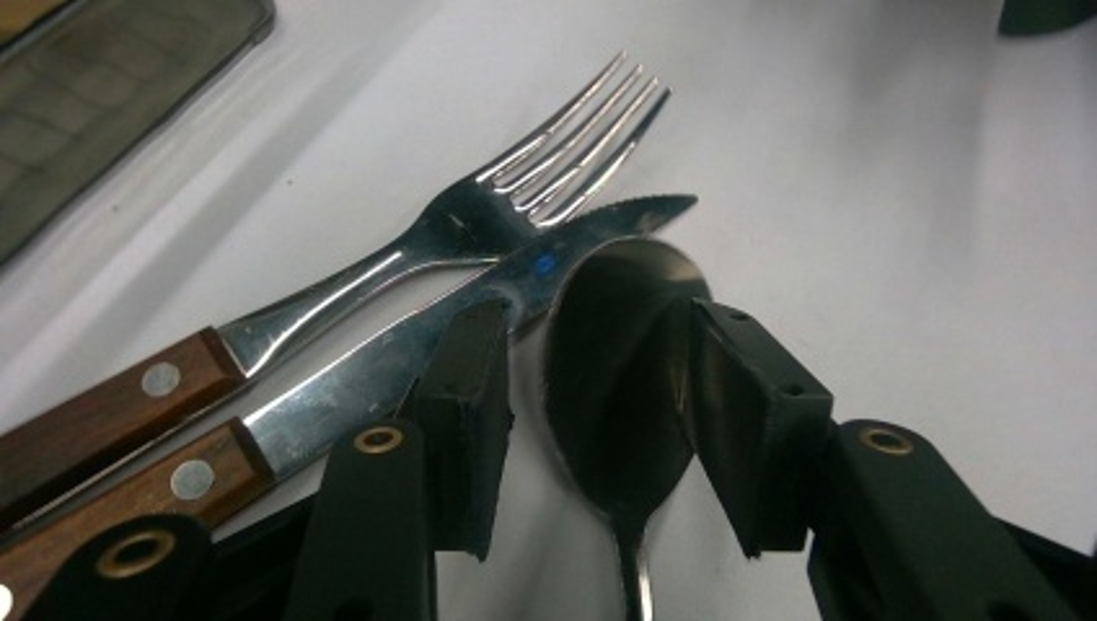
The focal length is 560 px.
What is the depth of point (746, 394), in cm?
7.2
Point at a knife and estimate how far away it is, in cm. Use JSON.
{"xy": [226, 469], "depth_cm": 9.0}
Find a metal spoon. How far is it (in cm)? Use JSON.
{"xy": [614, 358], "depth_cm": 9.0}
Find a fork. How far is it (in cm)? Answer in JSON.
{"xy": [531, 187], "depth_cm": 13.3}
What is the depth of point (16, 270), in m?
0.108
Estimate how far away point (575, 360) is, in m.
0.090
